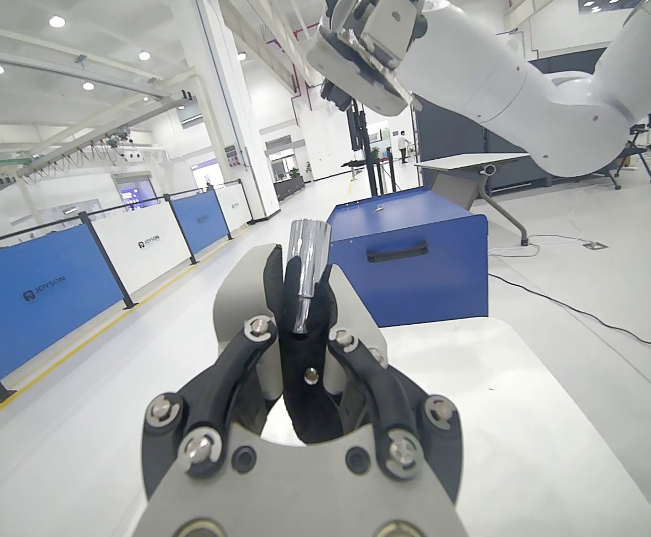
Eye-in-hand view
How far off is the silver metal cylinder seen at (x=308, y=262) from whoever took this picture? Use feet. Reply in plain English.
Around 0.4ft.
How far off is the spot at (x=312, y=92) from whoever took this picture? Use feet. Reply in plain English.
23.6ft, roughly.
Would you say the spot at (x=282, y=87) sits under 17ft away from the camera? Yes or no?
no
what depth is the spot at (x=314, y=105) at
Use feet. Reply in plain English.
Roughly 23.4ft.
